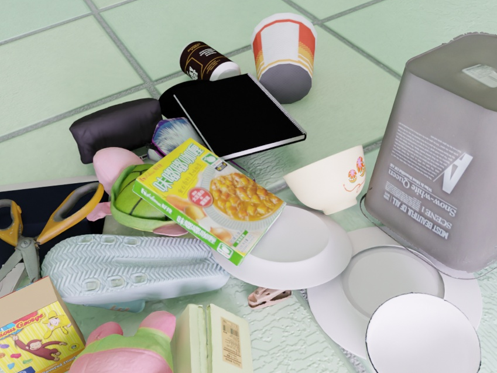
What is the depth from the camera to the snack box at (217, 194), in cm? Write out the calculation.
Opposite edges: (157, 161), (262, 236)
Real span across the line of sight ~ 17.0 cm
Apparent span = sqrt((262 - 157)**2 + (236 - 161)**2) = 129 px
Focal length ~ 540 px
Depth = focal length * real span / apparent span = 540 * 17.0 / 129 = 71.2 cm
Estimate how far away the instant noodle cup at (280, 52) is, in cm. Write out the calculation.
Opposite edges: (284, 12), (284, 104)
Real span across the line of sight ~ 16.6 cm
Apparent span = 104 - 12 = 92 px
Depth = focal length * real span / apparent span = 540 * 16.6 / 92 = 97.4 cm
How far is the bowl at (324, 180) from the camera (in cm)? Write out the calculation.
Opposite edges: (286, 184), (364, 153)
Real span across the line of sight ~ 11.8 cm
Apparent span = sqrt((364 - 286)**2 + (184 - 153)**2) = 84 px
Depth = focal length * real span / apparent span = 540 * 11.8 / 84 = 75.9 cm
